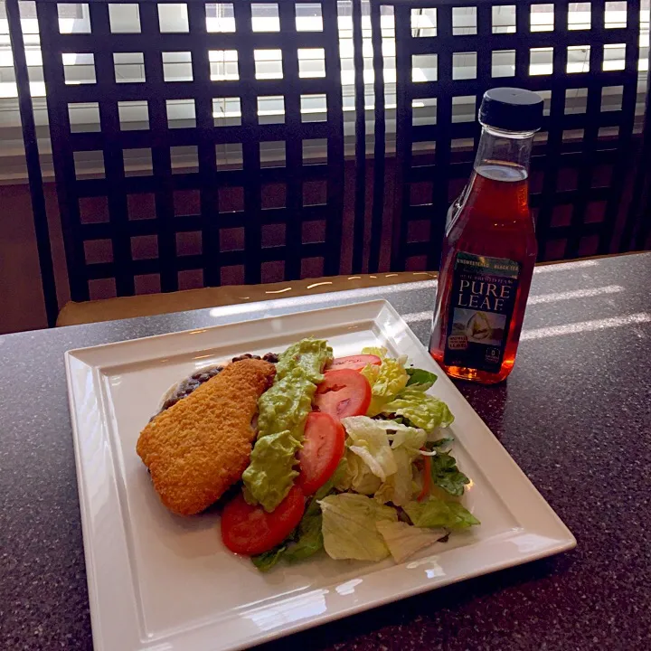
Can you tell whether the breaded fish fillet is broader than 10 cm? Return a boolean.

false

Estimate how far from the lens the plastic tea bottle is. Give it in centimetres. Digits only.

74.4

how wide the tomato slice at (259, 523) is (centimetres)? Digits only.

5.3

